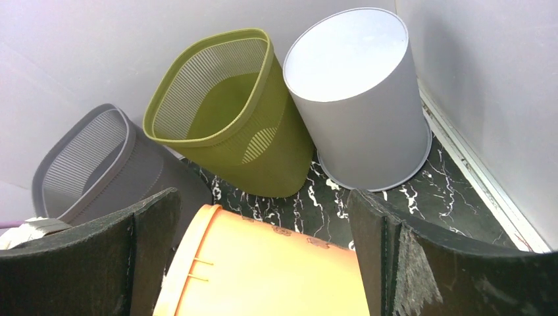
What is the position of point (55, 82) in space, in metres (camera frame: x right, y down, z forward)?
(-0.528, -0.185, 0.665)

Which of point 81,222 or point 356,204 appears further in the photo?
point 81,222

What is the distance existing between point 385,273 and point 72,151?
2.544ft

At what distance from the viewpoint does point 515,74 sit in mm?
350

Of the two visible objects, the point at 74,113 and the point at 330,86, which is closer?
the point at 330,86

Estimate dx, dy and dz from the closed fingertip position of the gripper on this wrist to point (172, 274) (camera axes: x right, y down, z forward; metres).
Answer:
(-0.099, 0.096, 0.135)

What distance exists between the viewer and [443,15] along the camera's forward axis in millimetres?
449

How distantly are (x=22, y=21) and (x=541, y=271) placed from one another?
813 millimetres

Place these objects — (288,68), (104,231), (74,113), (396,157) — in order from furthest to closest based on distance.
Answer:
1. (74,113)
2. (396,157)
3. (288,68)
4. (104,231)

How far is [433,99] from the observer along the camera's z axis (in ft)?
2.056

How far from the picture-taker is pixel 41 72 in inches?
25.21

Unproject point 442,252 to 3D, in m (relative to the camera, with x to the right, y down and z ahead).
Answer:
(0.039, 0.022, 0.068)

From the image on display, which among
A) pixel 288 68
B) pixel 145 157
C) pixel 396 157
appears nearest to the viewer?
pixel 288 68

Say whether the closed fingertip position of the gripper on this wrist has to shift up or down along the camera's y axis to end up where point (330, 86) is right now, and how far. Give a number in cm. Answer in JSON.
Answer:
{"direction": "up", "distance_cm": 12.4}

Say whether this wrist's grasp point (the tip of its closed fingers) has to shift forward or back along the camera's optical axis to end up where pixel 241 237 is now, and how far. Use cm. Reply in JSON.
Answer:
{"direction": "forward", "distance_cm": 17.8}

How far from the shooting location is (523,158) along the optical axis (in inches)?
15.83

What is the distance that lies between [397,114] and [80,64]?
684 mm

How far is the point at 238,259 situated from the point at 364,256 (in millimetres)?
211

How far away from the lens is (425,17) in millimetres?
514

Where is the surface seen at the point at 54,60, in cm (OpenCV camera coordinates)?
(-50.0, -22.3, 62.9)

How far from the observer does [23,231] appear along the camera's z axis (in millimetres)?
251

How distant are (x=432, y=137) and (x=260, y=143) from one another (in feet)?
1.199

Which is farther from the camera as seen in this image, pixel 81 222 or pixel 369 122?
pixel 81 222

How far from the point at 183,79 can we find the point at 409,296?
0.613m

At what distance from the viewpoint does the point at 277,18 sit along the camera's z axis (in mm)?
646

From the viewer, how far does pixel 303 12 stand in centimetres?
64.6

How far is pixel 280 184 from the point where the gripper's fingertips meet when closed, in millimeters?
468
